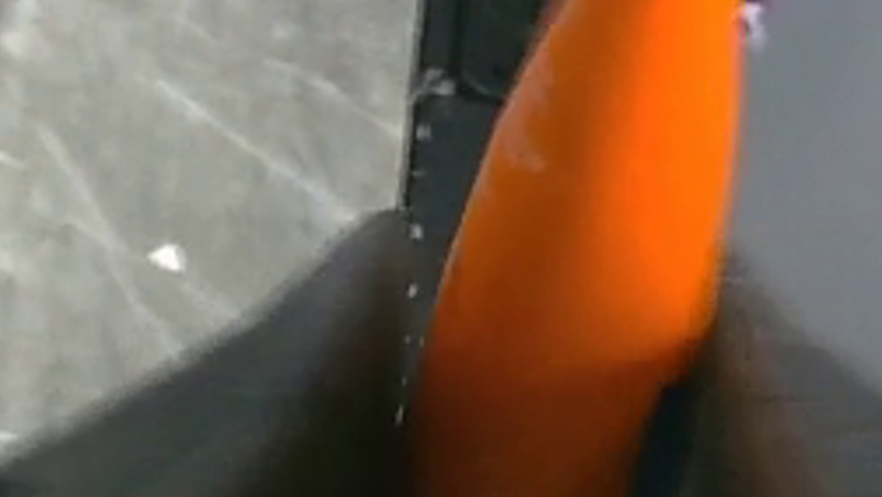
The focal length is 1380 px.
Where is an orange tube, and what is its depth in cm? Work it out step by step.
Position in the image: (547, 428)
Endpoints: (448, 261), (708, 315)
Span in pixels = √((708 - 448)² + (315 - 261)²) = 266 px
Real span ≈ 2.2 cm
Distance = focal length · real span / span in pixels = 1380 · 2.2 / 266 = 11.4 cm
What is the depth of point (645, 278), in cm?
10.7
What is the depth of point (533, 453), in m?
0.116
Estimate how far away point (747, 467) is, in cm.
8.6
